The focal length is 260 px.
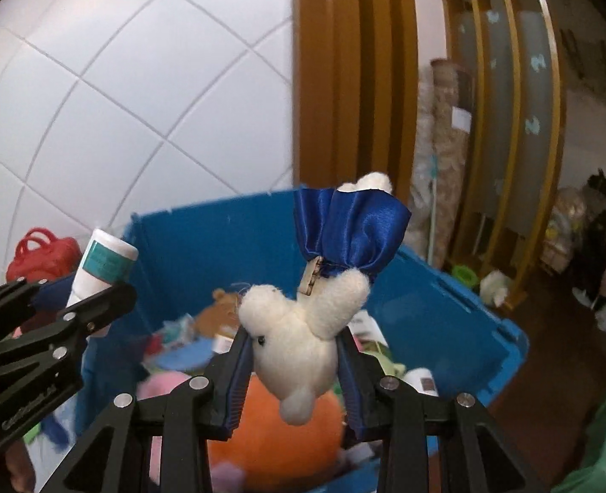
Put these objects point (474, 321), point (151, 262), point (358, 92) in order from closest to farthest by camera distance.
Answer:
point (474, 321) → point (151, 262) → point (358, 92)

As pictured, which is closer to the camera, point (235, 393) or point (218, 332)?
point (235, 393)

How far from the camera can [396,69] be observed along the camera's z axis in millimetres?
749

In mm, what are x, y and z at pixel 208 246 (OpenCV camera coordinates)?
(-214, -1, 568)

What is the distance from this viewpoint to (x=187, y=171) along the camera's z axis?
2.565 feet

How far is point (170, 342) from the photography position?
0.277m

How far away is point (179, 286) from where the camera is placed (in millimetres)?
568

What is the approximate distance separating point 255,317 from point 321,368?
0.109ft

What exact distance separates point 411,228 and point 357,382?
1.114 meters

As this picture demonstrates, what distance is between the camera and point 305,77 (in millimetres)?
699

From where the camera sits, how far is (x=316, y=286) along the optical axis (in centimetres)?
10.1

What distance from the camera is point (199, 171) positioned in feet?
2.623

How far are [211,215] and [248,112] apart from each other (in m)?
0.444

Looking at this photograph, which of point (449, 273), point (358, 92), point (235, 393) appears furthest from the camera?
point (449, 273)

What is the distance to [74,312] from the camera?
0.282 feet

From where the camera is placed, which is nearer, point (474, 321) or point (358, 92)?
point (474, 321)

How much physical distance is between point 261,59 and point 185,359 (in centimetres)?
88.2

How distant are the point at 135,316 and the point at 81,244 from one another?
0.678 m

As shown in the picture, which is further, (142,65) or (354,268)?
(142,65)

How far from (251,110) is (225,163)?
0.202 metres

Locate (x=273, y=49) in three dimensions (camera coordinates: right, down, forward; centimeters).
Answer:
(-9.4, -67.1, 70.1)

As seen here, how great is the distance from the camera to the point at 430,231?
1.109 metres

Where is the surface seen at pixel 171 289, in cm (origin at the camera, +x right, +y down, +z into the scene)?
(-31.3, 9.8, 56.1)
